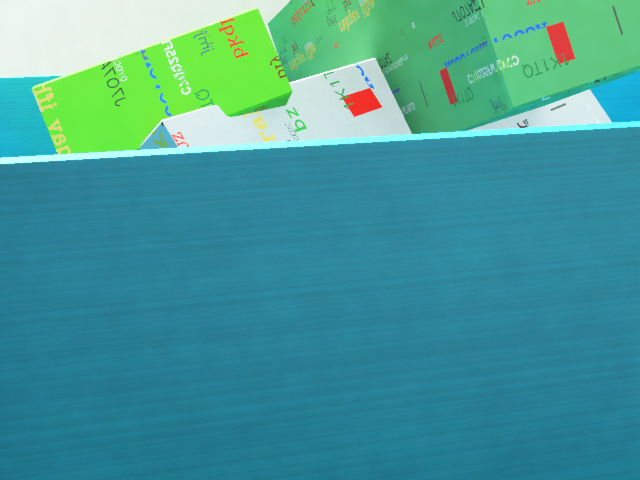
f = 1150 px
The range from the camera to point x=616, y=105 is 0.556 m.
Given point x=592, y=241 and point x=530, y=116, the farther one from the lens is point x=530, y=116.
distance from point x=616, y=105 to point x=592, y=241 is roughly 0.297 m
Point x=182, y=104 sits 0.339 m from the camera.
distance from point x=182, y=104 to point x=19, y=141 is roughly 0.161 m
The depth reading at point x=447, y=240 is 0.266 m.
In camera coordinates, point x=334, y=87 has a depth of 0.375 m.
